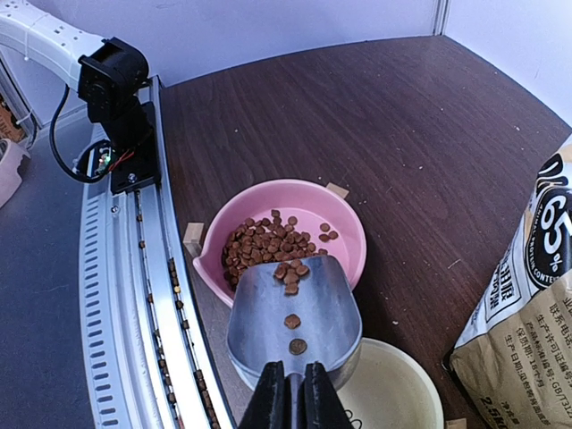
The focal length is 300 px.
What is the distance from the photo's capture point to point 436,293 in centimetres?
25.2

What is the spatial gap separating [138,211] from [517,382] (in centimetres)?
39.5

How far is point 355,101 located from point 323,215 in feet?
0.800

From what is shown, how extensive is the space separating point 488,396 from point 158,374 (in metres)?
0.263

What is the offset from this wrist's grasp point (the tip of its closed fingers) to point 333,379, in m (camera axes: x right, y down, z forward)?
(0.014, 0.005, 0.004)

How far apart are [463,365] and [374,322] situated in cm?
8.6

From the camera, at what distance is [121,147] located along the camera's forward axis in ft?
1.196

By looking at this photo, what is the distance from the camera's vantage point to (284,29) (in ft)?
1.798

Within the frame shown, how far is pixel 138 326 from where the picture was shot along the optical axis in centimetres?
24.3

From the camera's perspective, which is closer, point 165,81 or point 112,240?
point 112,240

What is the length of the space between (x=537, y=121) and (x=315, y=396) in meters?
0.593

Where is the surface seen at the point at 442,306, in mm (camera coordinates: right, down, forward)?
(138, 85, 243)

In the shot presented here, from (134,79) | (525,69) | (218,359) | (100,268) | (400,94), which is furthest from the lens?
(525,69)

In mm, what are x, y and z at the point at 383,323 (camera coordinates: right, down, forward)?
(80, 95, 240)

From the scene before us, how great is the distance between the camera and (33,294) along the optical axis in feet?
0.848

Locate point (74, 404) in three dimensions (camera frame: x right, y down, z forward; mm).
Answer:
(-200, 178, 192)

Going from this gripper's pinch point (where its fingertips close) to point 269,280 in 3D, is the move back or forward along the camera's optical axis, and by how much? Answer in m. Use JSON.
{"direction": "forward", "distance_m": 0.047}

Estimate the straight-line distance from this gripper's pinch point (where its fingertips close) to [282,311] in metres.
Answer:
0.033

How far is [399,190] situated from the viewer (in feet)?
1.065

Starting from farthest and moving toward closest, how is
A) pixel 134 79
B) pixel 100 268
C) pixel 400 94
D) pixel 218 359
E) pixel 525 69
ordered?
pixel 525 69
pixel 400 94
pixel 134 79
pixel 100 268
pixel 218 359

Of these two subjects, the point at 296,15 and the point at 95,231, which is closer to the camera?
the point at 95,231

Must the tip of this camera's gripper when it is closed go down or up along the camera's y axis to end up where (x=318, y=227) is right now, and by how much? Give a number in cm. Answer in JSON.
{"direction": "up", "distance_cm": 4.1}

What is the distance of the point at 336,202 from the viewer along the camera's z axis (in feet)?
0.837

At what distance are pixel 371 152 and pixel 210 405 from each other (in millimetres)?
324

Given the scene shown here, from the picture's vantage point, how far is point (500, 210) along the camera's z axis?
30.0 centimetres

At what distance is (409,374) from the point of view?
0.172 metres

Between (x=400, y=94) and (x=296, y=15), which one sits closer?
(x=400, y=94)
